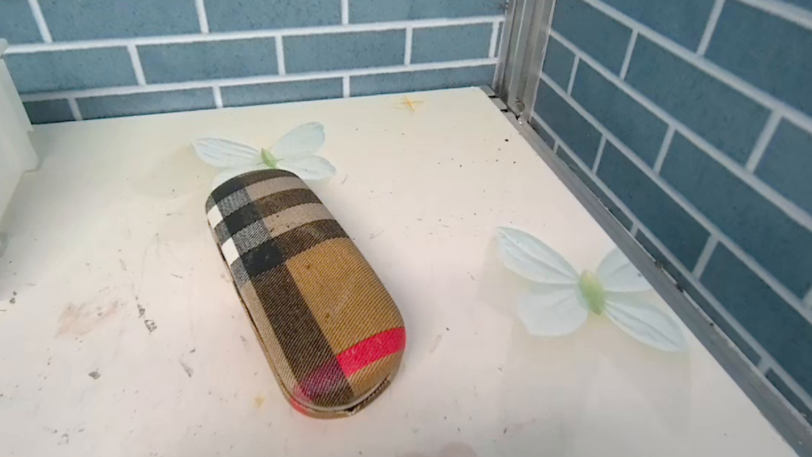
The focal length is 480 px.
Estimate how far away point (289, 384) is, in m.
0.21
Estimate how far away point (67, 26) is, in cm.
41.4
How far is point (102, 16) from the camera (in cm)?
41.2
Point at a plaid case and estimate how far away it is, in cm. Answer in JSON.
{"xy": [319, 303], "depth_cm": 22.6}
